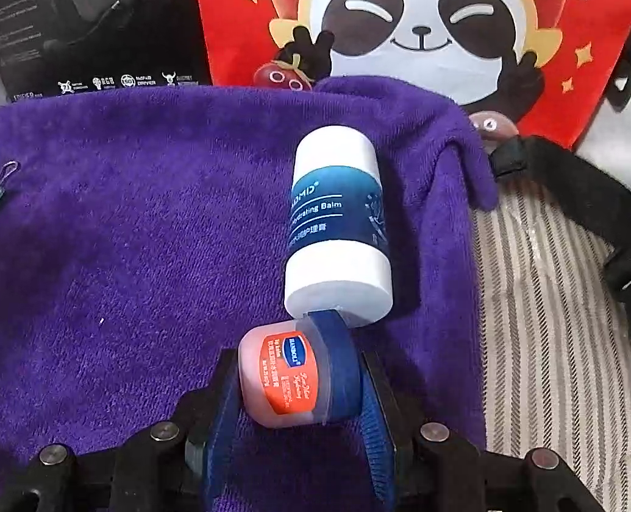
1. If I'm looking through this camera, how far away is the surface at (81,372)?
Approx. 12.0 cm
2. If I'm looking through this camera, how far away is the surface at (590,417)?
Approx. 11.7 cm
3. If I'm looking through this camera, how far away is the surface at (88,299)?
Approx. 13.8 cm
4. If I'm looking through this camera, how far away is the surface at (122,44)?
Approx. 19.4 cm
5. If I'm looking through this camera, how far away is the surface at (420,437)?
Approx. 7.2 cm
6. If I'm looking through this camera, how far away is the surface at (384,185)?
Approx. 16.5 cm
